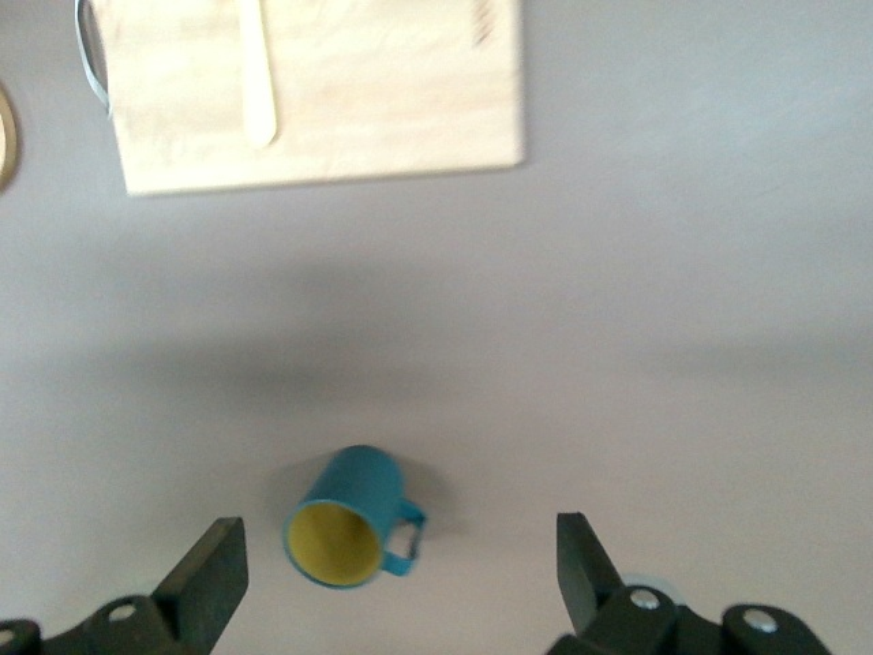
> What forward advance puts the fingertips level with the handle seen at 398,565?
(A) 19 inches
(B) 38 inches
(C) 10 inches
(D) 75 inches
(C)
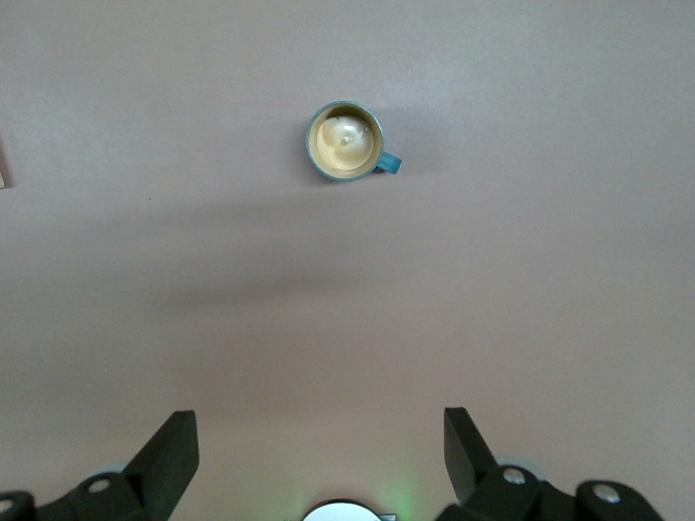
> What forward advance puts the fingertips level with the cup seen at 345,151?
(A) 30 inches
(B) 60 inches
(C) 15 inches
(C)
